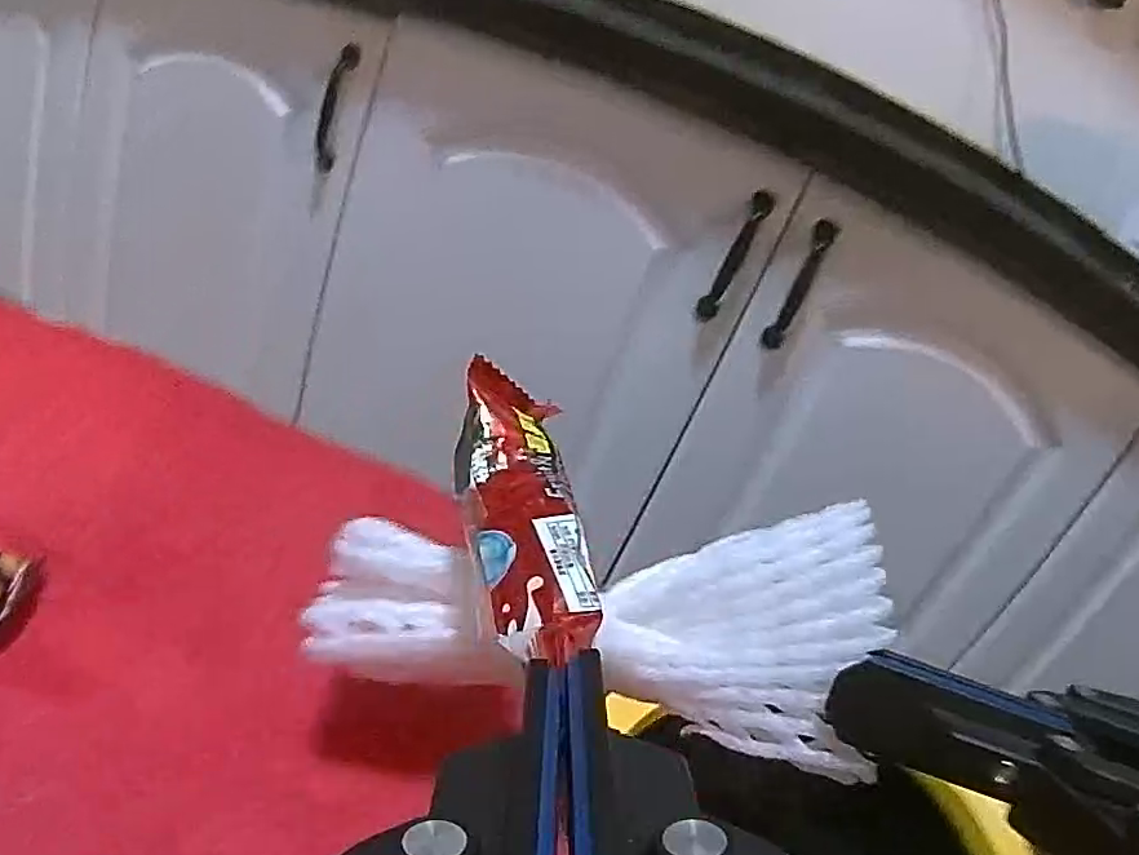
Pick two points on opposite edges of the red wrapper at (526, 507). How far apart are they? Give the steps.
Physical span: about 2.1 cm
Edges: (472, 520), (572, 497)
Span in pixels = sqrt((572 - 472)^2 + (520 - 497)^2) = 103 px
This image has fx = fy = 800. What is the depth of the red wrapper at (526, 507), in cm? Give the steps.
Depth = focal length * physical span / span in pixels = 800 * 2.1 / 103 = 16.3 cm
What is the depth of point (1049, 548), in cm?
68.4
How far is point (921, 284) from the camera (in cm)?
60.3
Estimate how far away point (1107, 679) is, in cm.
73.6
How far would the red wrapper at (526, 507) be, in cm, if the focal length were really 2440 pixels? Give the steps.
Depth = focal length * physical span / span in pixels = 2440 * 2.1 / 103 = 49.7 cm
